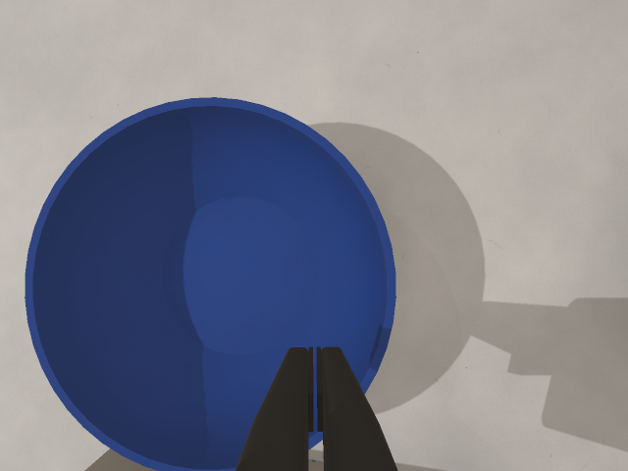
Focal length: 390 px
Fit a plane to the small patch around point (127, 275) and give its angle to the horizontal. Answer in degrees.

46°

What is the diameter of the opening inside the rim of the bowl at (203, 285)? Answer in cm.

14.5 centimetres

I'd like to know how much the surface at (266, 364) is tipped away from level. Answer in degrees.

39°

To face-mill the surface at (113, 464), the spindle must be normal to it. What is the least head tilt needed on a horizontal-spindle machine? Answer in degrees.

0°

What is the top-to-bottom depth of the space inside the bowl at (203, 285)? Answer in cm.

5.4 centimetres

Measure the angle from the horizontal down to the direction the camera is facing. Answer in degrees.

85°

